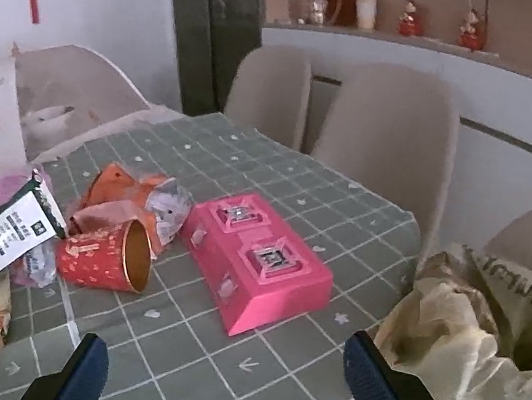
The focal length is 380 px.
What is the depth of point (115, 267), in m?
0.345
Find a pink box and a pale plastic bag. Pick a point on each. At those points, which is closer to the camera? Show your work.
Pink box: pixel (260, 272), depth ≈ 33.3 cm
Pale plastic bag: pixel (462, 342), depth ≈ 20.5 cm
Depths: 20.5 < 33.3
Answer: pale plastic bag
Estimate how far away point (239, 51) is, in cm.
164.9
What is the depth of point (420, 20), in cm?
109.1
